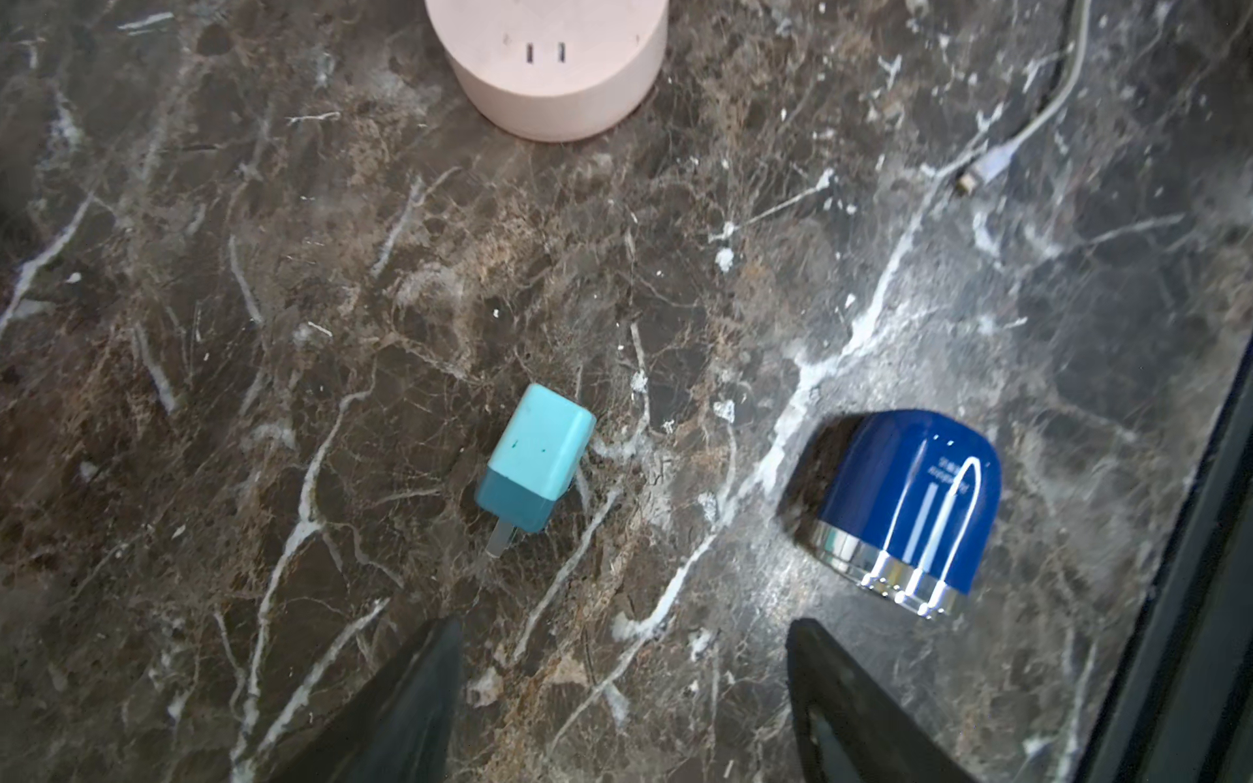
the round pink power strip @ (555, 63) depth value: 6.8 inches
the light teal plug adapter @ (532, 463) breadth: 1.1 inches
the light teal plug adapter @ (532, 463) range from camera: 6.0 inches
